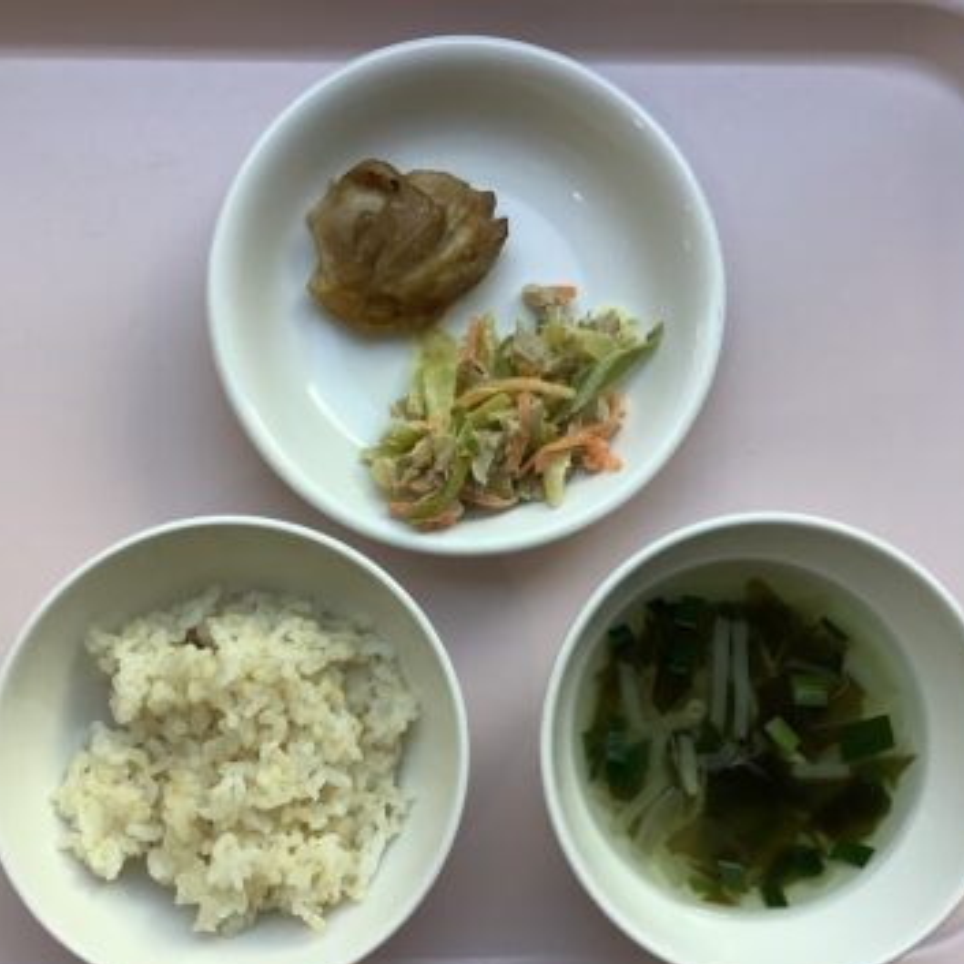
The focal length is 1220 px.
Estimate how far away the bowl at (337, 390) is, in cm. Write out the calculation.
Edge pixels: (207, 295), (724, 295)
Actual size ≈ 15.2 cm
Apparent size = 724 - 207 = 517 px
Distance from the camera = focal length × actual size / apparent size = 1220 × 15.2 / 517 = 35.9 cm
